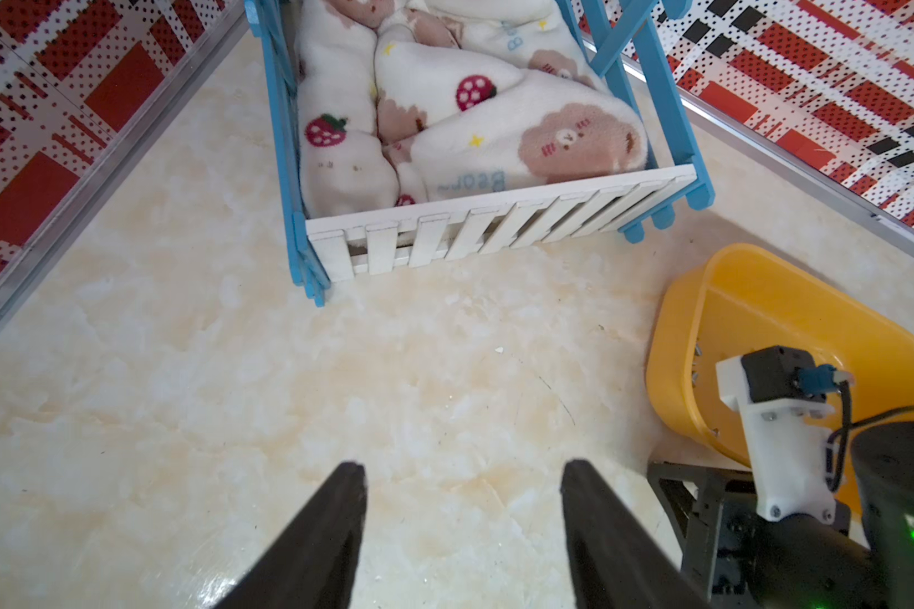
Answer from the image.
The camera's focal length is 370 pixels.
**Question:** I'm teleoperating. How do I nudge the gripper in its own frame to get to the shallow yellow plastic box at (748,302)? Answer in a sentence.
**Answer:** The TCP reaches the shallow yellow plastic box at (748,302) after a tool-frame translation of 28.4 cm right, 10.3 cm down and 25.2 cm forward.

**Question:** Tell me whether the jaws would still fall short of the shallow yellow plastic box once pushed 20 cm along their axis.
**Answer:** Yes.

